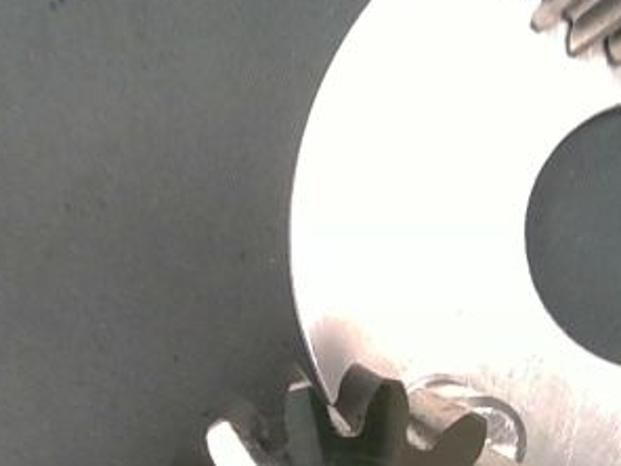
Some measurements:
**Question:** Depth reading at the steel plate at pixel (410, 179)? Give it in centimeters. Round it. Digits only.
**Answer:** 16

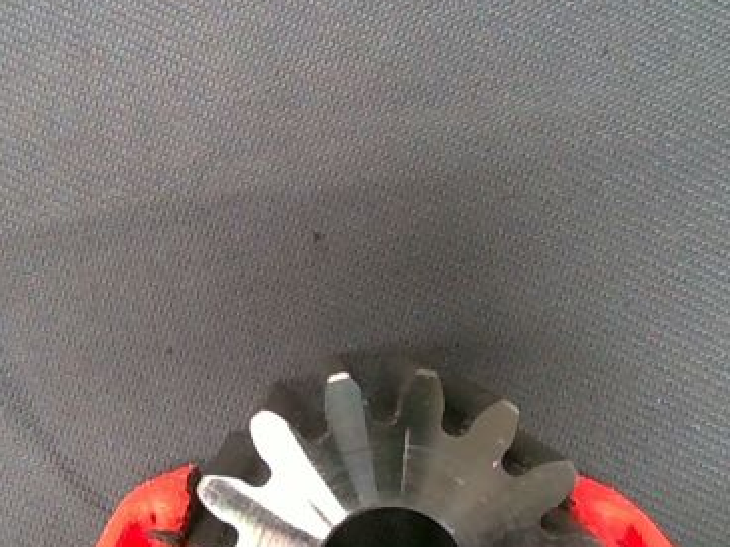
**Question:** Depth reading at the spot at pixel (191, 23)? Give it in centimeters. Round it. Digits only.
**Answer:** 10

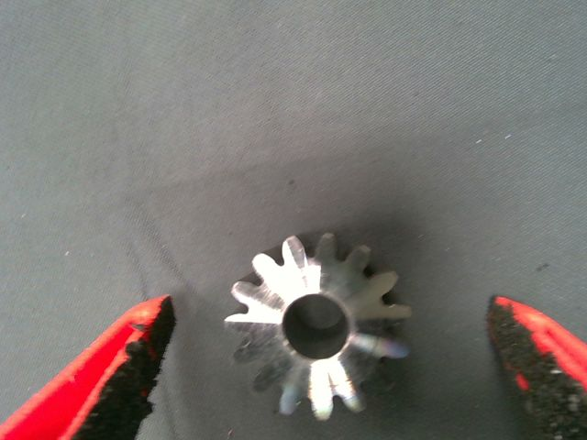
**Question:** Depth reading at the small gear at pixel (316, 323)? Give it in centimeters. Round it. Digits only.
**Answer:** 11

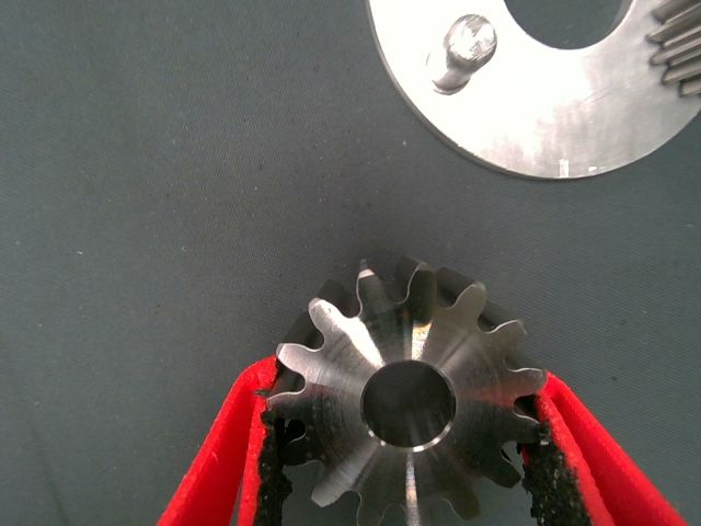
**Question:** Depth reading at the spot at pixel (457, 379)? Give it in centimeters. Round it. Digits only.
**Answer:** 7

